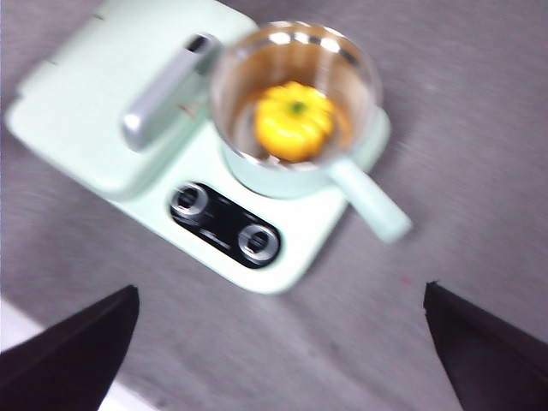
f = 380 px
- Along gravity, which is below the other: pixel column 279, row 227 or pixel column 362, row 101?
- Pixel column 279, row 227
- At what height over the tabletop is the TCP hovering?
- 31.4 centimeters
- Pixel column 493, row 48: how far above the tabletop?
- 0.0 centimeters
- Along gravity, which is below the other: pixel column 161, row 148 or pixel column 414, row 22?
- Pixel column 414, row 22
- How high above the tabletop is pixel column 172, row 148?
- 7.0 centimeters
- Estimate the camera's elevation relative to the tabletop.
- 44.0 centimeters
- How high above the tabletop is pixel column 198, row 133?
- 5.4 centimeters
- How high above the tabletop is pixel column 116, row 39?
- 9.1 centimeters
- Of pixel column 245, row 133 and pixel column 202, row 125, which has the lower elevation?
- Pixel column 202, row 125
